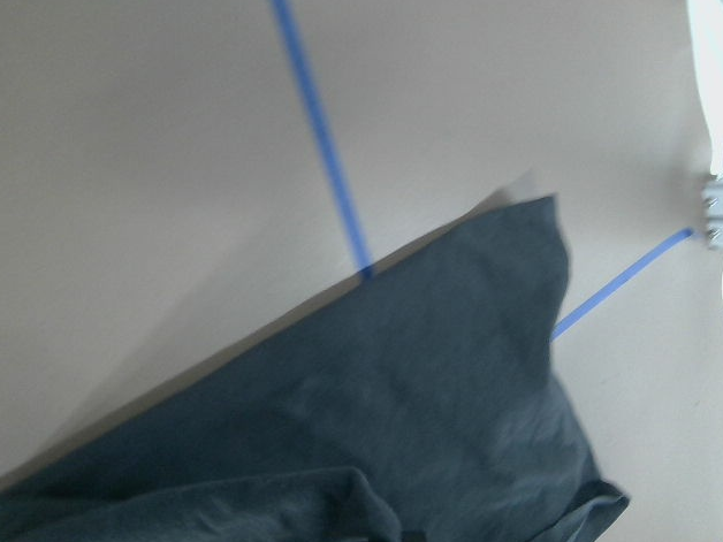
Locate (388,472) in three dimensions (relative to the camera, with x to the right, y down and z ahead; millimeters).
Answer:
(17, 126, 335)

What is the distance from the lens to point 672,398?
53.0 cm

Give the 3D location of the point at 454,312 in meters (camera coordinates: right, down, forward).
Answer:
(0.062, 0.028, 0.359)

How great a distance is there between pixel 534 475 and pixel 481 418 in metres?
0.089

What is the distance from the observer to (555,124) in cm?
40.1

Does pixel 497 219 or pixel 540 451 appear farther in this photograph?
pixel 540 451

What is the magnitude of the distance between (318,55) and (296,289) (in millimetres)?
128

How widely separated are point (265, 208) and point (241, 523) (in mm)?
153

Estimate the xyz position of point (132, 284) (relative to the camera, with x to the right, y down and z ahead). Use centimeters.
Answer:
(-10.7, 0.6, 25.0)

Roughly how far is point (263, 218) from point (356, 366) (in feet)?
0.340

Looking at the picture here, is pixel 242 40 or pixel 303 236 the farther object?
pixel 303 236

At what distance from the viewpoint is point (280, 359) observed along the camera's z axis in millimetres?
291

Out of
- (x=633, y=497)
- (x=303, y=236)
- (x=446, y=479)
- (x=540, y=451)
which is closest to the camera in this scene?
(x=303, y=236)

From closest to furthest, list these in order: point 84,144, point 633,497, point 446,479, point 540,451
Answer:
1. point 84,144
2. point 446,479
3. point 540,451
4. point 633,497

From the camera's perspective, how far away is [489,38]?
0.359 meters

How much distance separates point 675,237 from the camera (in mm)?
504

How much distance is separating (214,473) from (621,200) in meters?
0.381

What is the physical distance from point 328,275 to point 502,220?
142 mm

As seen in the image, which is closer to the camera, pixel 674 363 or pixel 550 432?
pixel 550 432

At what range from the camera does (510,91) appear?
37.4 cm

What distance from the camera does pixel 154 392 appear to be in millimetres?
259

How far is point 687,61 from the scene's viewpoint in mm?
491

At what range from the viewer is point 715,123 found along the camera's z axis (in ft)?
1.723
